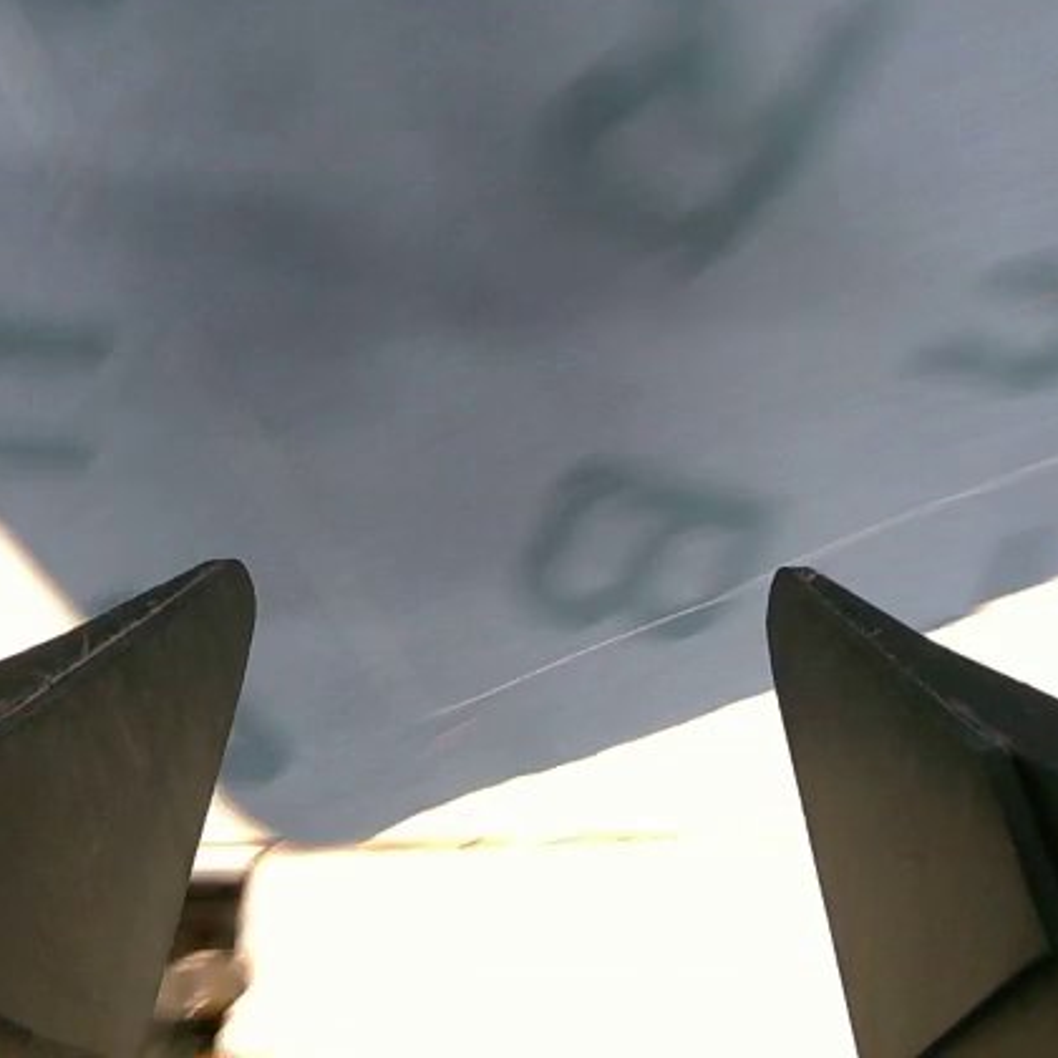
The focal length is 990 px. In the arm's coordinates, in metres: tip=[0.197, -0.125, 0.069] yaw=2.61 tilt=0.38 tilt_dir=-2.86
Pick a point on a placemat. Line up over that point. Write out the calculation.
Placemat: at (507, 227)
Going straight down, the gripper lands at: (444, 402)
Offset right in the picture ≈ 0.013 m
Offset up in the picture ≈ 0.035 m
Picture right, in the arm's axes = (cos(yaw), sin(yaw)) = (cos(2.61), sin(2.61)) = (-0.862, 0.507)
Picture up, in the arm's axes = (-sin(yaw), cos(yaw)) = (-0.507, -0.862)
Move = offset right × picture right + offset up × picture up = 0.013 × (-0.862, 0.507) + 0.035 × (-0.507, -0.862) = (-0.029, -0.024) m
Goal = tip + move = (0.197, -0.125) + (-0.029, -0.024) = (0.168, -0.149) m
Distance to move = √((-0.029)² + (-0.024)²) = 0.038 m
Lined up before moving (within 0.02 m)? 0.038 ≥ 0.02, so no
